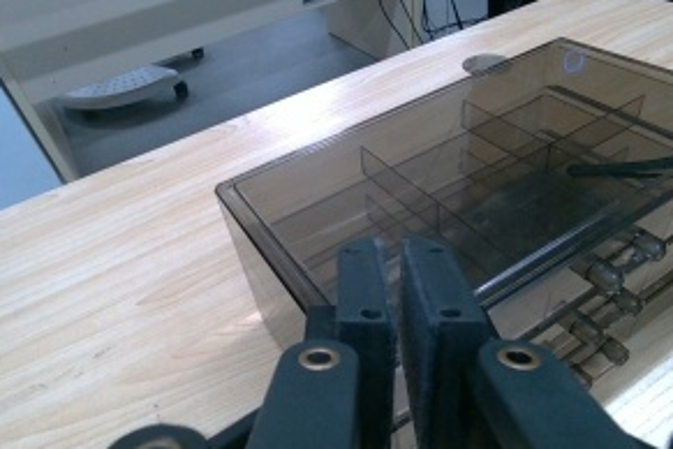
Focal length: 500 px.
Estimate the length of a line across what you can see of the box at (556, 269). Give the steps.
True span ≈ 17.3 cm
Edges: (474, 77), (602, 374)
Apparent span = sqrt((602 - 474)^2 + (374 - 77)^2) = 323 px
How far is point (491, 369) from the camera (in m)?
0.07
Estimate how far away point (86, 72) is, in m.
1.25
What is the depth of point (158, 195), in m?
0.41
